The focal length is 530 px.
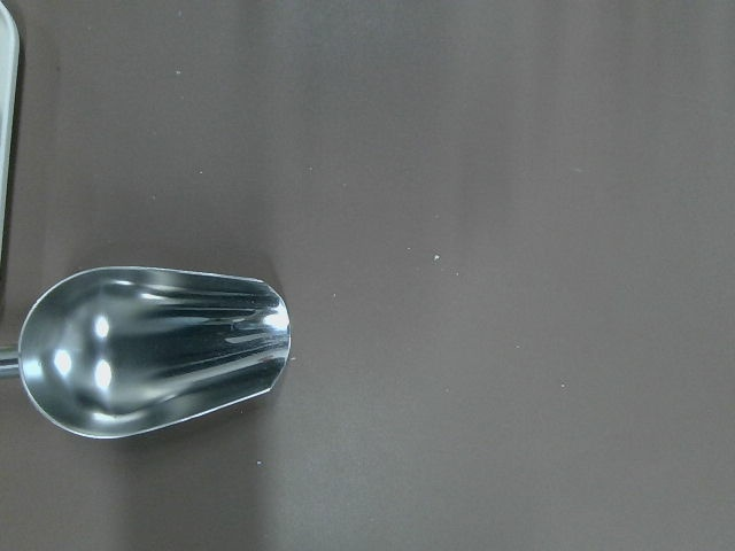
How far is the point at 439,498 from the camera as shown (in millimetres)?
353

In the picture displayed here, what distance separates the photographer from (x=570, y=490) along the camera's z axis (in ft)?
1.174

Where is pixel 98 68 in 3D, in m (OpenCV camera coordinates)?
(-0.170, -0.129, 0.333)

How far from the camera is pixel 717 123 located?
1.167 feet

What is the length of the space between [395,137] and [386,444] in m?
0.202

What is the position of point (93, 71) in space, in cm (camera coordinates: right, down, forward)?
(-17.3, -12.7, 33.3)

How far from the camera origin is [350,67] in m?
0.342

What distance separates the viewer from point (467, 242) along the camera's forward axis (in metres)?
0.349

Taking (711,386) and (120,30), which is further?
(711,386)

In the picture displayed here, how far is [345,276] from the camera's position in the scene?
346 mm

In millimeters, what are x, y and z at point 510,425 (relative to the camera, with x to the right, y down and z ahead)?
(94, 101, 354)

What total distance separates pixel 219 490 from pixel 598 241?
0.299 metres

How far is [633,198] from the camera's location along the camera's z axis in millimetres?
354

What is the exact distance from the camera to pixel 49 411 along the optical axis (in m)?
0.294

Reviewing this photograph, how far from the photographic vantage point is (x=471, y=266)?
35.0cm

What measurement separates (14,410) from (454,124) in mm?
337

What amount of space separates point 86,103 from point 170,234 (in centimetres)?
9.7

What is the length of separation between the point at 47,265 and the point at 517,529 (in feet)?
1.155

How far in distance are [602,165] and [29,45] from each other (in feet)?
1.231

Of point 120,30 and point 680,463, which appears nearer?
point 120,30
